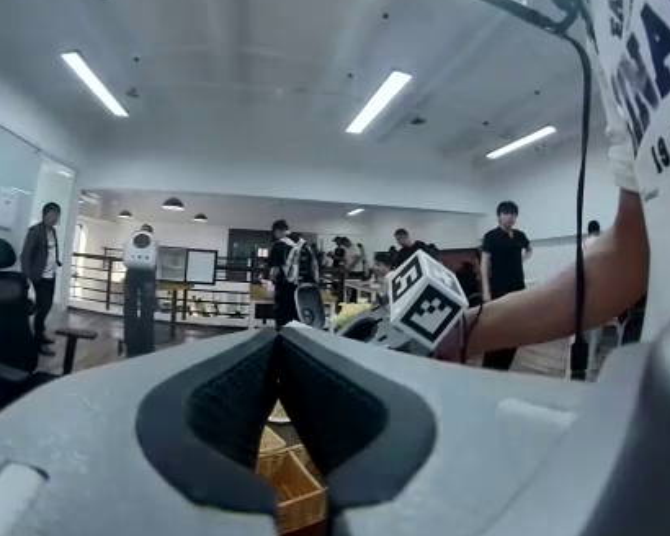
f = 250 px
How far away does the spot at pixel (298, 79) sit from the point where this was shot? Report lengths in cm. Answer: 282.0 centimeters from the camera.
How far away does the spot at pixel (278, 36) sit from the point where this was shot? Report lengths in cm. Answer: 205.1 centimeters from the camera.
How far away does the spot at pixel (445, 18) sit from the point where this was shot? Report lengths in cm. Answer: 179.8 centimeters from the camera.
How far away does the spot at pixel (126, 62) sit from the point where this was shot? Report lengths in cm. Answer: 182.5 centimeters from the camera.
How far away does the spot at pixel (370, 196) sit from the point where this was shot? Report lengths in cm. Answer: 432.3 centimeters from the camera.
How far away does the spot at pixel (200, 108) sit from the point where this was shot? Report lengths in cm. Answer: 323.8 centimeters from the camera.
